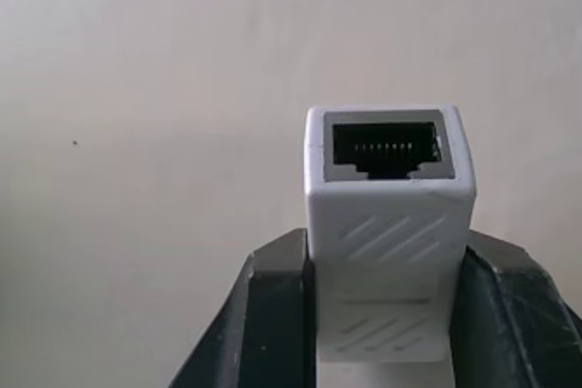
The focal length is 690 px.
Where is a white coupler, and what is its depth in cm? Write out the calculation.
Location: (386, 188)
Opposite edges: (306, 233), (466, 233)
Span in the image = 466 - 306 = 160 px
Physical span ≈ 2.0 cm
Distance = focal length × physical span / span in the image = 690 × 2.0 / 160 = 8.6 cm
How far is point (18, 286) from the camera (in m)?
0.123
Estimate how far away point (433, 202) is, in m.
0.081
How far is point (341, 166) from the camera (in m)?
0.083
